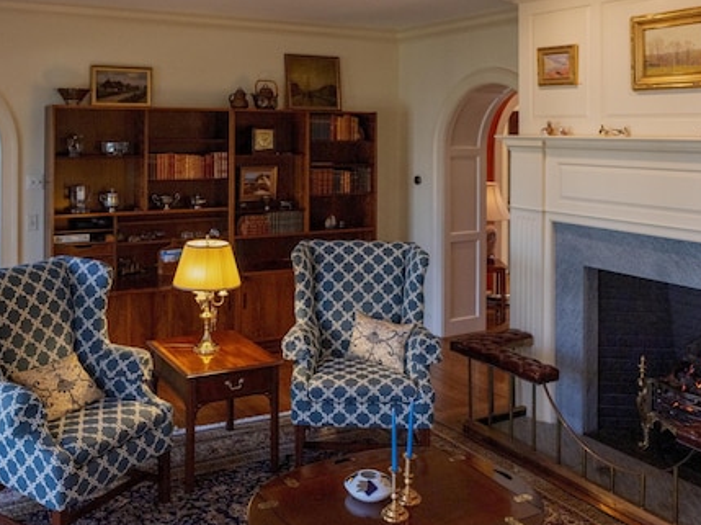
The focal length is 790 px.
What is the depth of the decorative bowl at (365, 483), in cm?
278.7
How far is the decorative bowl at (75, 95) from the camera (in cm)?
564.1
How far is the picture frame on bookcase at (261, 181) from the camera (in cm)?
643.4
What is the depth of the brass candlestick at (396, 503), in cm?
267.4
